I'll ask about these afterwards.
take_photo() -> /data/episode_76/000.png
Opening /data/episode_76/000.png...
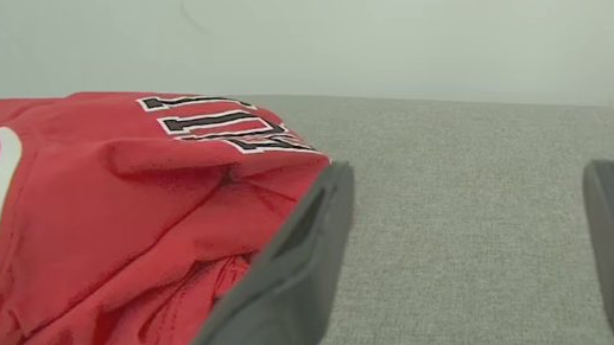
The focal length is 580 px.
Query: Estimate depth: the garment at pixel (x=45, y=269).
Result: roughly 24.6 cm
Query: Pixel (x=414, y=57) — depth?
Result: roughly 61.7 cm
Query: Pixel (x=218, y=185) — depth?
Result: roughly 31.0 cm
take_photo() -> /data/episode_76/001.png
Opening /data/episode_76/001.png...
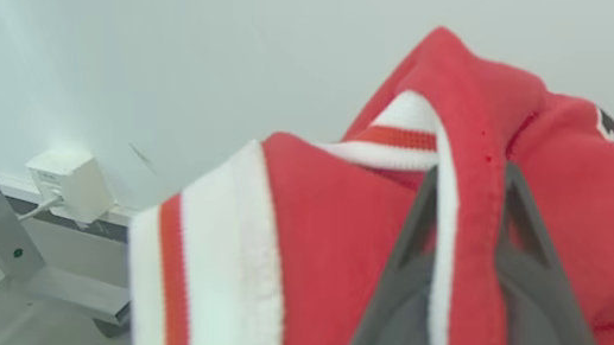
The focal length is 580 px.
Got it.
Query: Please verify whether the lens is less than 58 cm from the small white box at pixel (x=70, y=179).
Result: no
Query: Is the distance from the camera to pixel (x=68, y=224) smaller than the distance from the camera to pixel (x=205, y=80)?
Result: no
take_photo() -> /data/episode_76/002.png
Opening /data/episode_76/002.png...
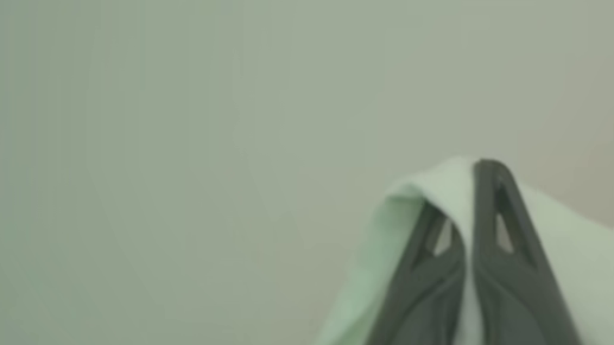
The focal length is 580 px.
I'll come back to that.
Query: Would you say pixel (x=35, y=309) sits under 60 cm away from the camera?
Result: yes
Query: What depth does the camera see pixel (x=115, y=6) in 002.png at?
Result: roughly 26.1 cm
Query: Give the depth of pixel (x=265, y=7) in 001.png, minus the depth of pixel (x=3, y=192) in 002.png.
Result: 32.7 cm
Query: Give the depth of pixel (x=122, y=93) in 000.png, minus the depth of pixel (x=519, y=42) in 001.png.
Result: -11.1 cm
